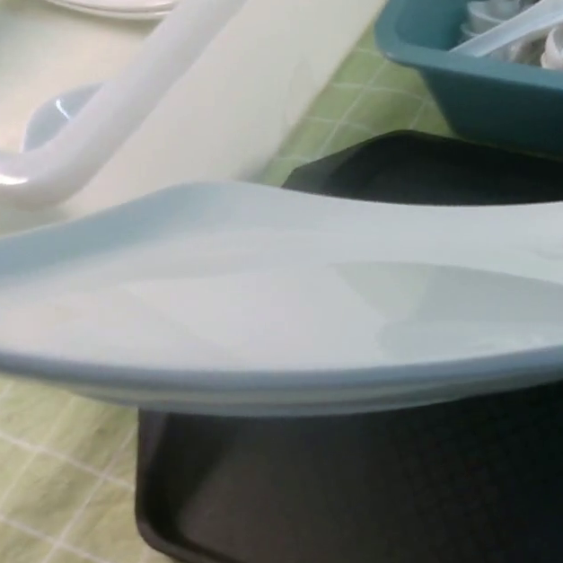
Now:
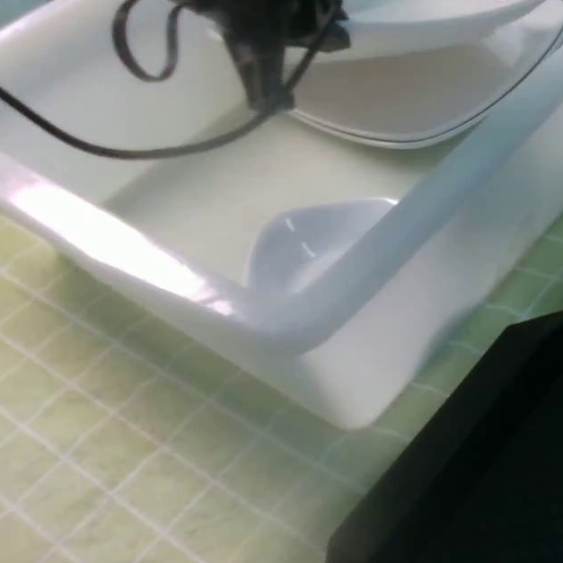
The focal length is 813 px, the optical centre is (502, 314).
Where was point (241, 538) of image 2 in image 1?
[60, 412]
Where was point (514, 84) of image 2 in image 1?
out of view
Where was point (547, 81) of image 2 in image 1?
out of view
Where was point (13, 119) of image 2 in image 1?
out of view
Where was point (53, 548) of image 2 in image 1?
out of view
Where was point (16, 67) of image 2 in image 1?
out of view
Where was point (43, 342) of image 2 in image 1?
out of view
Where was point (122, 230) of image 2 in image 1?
out of view
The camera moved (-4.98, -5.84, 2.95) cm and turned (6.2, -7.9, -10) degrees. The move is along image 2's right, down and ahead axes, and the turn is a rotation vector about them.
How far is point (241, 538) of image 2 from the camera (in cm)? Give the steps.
In image 1: (60, 412)
Lens distortion: small
Corrected for the turn = (60, 412) rotated by (-6.2, 7.9, 10) degrees = (174, 428)
Parallax in y = 428 - 538 = -110 px
Pixels from centre = 428 - 314 = 114 px
Depth = (focal length * move down - pixels from centre * move ahead) / parallax = (813 * (-5.84) - 114 * 2.95) / (-110) = (-4747.92 - 336.3) / (-110) = -5084.22 / (-110) = 46.2 cm
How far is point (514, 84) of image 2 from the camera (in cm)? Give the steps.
In image 1: out of view, so can't triangulate
Depth ~ 66.2 cm
